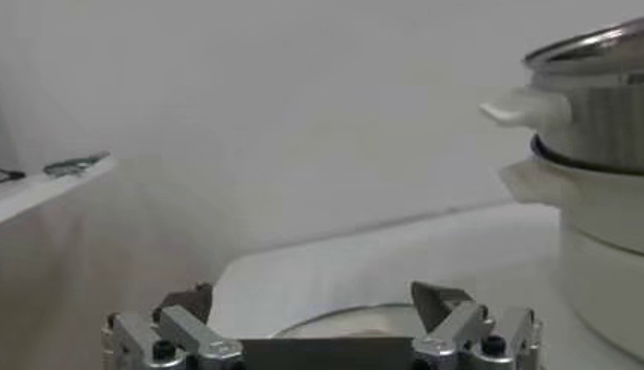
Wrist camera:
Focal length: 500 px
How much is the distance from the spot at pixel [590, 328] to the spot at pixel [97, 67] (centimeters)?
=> ~71.8 centimeters
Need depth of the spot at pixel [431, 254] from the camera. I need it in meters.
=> ~0.619 meters
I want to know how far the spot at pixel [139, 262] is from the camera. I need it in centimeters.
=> ~82.0 centimeters
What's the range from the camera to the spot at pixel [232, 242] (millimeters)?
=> ~792 millimeters
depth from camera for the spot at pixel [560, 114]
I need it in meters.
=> ~0.343 meters
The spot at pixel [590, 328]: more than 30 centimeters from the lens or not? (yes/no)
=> yes
